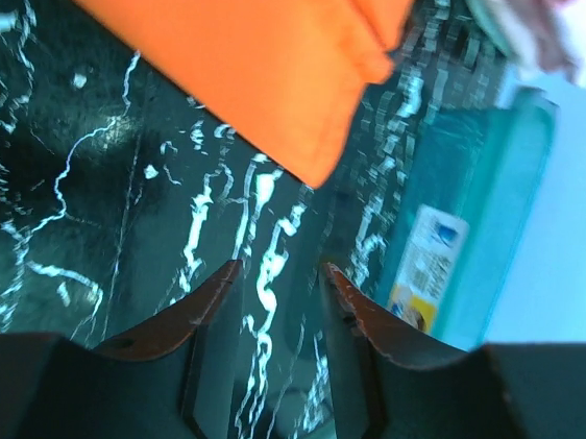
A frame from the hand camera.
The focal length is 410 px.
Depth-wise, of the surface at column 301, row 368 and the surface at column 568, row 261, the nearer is the surface at column 301, row 368.
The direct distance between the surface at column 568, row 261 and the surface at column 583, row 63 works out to 0.291 m.
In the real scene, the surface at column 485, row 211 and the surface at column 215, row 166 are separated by 0.241 m, point to point.
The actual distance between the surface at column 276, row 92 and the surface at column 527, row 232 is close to 0.504 m.
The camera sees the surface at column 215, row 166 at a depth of 0.215 m.
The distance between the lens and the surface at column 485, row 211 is 0.343 m.
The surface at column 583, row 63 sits 0.374 m from the camera.
